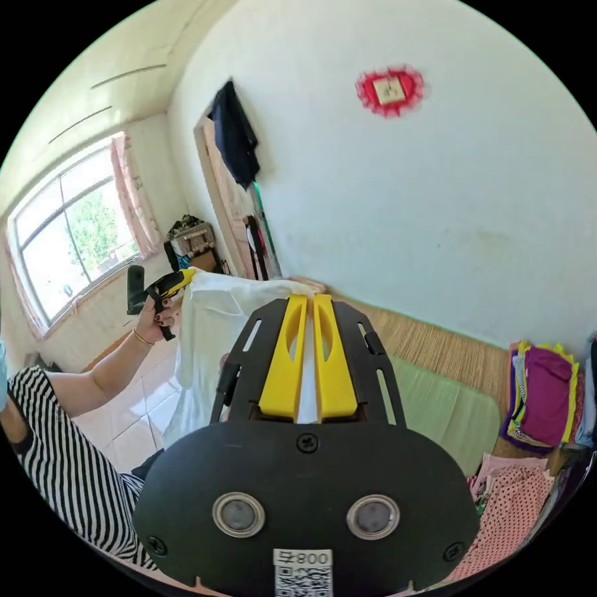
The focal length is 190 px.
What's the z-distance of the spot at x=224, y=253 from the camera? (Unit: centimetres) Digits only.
232.2
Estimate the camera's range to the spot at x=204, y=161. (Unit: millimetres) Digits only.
1625
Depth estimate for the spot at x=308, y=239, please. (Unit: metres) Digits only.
1.138
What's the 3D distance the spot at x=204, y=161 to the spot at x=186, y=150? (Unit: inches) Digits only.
21.8
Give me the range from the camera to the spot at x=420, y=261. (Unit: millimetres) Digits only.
699
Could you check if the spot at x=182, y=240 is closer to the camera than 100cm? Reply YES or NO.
NO
